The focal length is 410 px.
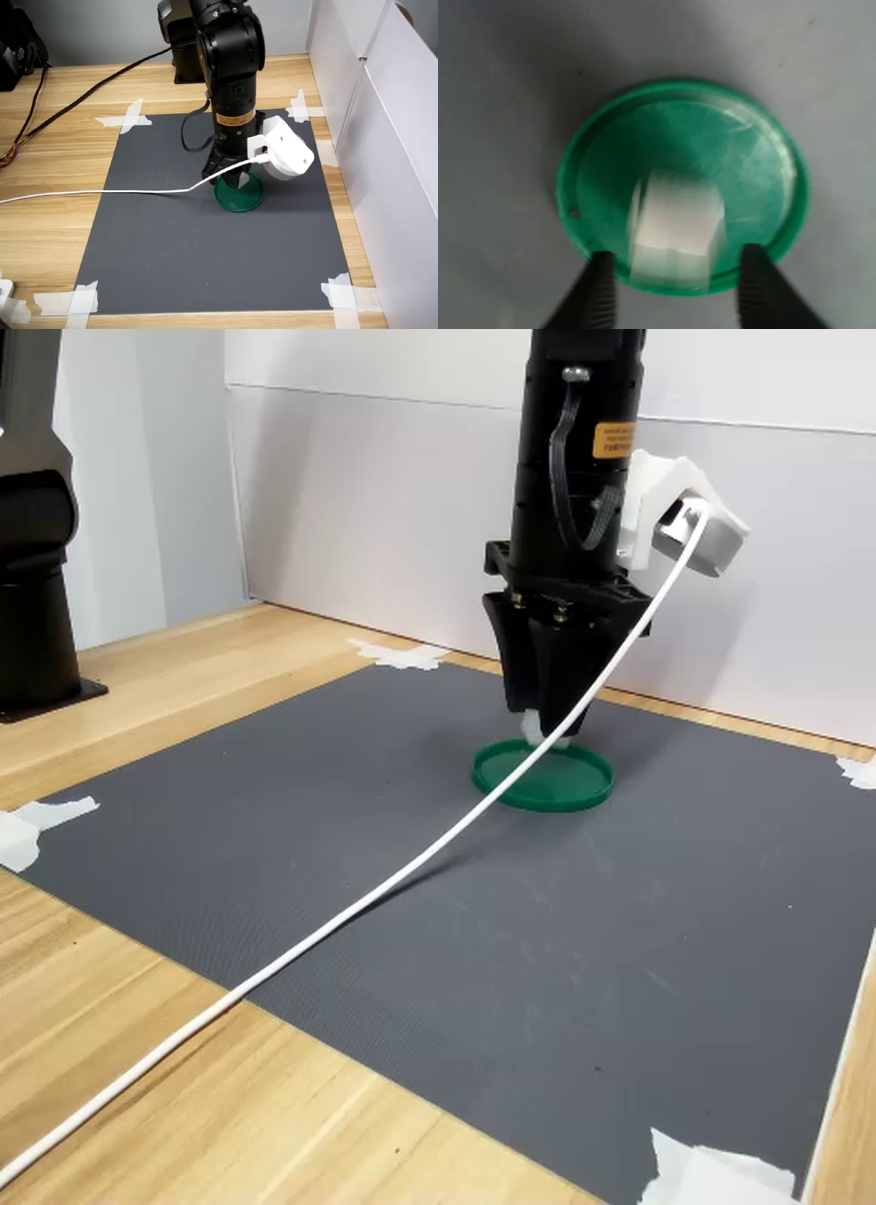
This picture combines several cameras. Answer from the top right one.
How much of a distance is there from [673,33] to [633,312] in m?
0.118

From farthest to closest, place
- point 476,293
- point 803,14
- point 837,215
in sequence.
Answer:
point 476,293
point 837,215
point 803,14

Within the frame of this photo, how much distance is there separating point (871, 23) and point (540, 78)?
10.0 cm

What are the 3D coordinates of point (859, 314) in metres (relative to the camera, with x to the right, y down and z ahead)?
(0.086, 0.064, 0.178)

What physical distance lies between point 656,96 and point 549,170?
4.7cm

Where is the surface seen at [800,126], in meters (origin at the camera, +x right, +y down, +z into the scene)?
(0.047, -0.012, 0.136)

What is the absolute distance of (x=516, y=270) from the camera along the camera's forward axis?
6.67 inches

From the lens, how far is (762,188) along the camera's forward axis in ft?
0.469

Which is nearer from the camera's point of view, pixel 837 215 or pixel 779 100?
pixel 779 100

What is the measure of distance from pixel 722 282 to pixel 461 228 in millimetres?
102

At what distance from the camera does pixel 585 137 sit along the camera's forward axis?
5.31 inches

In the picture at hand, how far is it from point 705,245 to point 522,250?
0.239ft

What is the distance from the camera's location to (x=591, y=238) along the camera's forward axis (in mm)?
155

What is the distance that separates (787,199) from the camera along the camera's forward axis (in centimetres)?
14.5

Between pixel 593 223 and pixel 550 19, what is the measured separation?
71 millimetres

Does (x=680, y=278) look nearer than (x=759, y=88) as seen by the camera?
No

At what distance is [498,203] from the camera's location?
15.3 cm

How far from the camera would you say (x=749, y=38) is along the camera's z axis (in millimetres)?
124

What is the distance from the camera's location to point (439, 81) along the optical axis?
0.429 feet

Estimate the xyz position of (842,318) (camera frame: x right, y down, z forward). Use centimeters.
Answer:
(7.9, 6.6, 17.9)

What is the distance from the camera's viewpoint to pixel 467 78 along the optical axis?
0.130 metres

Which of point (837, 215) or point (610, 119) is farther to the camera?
point (837, 215)

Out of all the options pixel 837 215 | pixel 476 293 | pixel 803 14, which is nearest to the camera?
pixel 803 14
